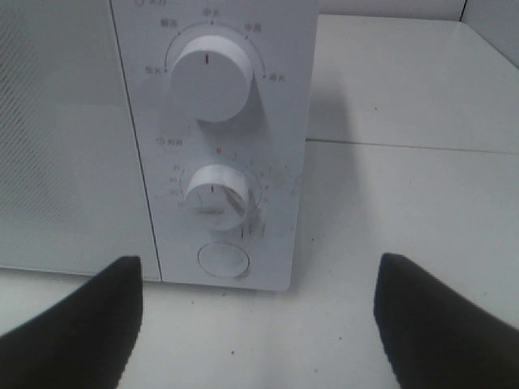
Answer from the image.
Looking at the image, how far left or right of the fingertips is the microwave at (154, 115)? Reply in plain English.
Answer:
Around 5.3 centimeters left.
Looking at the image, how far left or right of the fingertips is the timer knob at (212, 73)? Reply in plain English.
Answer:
Around 1.9 centimeters left.
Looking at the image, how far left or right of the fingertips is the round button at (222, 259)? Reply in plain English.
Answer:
Around 2.2 centimeters left.
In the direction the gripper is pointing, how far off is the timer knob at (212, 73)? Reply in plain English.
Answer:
Around 8.5 centimeters to go.
